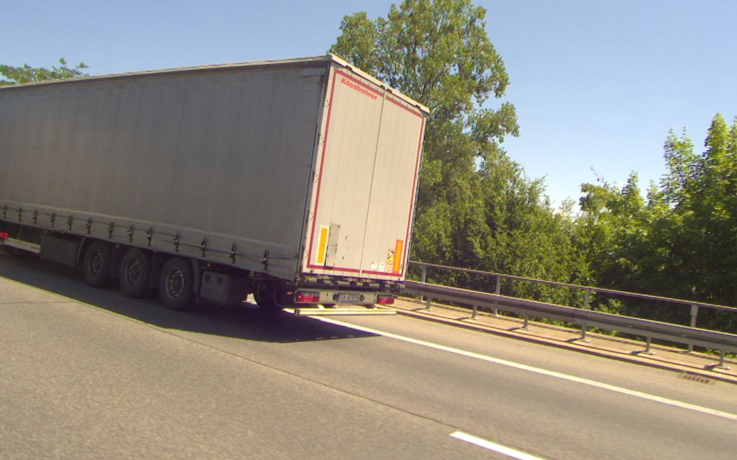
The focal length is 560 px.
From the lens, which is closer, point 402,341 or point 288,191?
point 288,191

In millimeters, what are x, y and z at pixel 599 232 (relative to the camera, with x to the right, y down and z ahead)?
(7184, 64, 16734)

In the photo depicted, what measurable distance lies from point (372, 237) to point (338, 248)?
489mm

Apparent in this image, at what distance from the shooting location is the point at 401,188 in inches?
321

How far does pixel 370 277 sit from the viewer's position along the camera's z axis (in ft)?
25.4

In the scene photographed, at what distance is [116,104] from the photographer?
11.5 meters

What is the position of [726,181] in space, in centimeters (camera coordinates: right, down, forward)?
(955, -126, 1400)

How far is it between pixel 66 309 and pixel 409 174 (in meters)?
5.33

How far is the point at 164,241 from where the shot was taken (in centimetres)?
1000

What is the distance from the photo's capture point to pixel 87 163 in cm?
1194

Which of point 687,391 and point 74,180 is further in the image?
point 74,180

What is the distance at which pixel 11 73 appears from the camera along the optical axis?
40.9 m

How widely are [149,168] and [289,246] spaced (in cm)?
390

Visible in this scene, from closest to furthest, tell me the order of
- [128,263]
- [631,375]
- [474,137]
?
[631,375]
[128,263]
[474,137]

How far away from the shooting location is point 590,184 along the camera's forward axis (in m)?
21.1

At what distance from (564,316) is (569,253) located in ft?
14.4

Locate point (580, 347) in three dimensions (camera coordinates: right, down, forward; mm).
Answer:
(4261, 2269, 10792)

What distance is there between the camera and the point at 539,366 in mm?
8579

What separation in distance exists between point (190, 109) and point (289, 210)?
3.10 meters

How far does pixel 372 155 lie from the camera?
762cm

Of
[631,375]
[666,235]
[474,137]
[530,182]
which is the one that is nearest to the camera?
[631,375]

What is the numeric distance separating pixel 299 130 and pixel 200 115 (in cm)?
238

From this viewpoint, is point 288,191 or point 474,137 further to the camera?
point 474,137
